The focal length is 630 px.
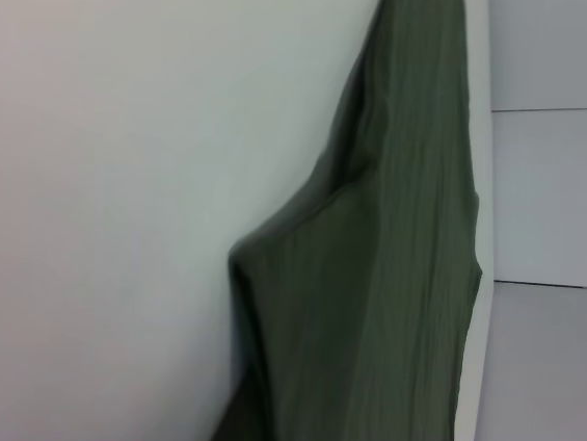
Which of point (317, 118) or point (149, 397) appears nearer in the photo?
point (149, 397)

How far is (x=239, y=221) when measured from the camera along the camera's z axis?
0.635ft

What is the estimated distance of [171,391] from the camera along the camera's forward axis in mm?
161

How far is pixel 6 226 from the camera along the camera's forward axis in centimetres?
10.9

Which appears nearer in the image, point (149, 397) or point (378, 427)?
point (149, 397)

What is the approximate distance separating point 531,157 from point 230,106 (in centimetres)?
95.8

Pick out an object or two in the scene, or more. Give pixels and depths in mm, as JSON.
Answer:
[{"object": "shirt", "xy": [399, 278], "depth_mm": 410}]

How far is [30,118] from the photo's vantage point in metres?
0.114

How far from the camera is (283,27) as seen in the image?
0.221m

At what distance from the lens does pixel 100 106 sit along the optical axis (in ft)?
0.431

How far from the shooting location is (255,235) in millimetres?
205

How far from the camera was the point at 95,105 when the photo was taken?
0.425ft

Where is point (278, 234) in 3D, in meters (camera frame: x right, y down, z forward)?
(-0.005, 0.005, 0.214)

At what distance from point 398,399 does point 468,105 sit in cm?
37.4

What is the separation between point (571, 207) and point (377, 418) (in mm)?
842

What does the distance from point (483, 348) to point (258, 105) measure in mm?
982

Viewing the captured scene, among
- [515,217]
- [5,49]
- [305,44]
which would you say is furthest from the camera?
[515,217]

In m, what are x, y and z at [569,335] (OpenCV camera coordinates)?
(0.479, 0.199, 1.114)
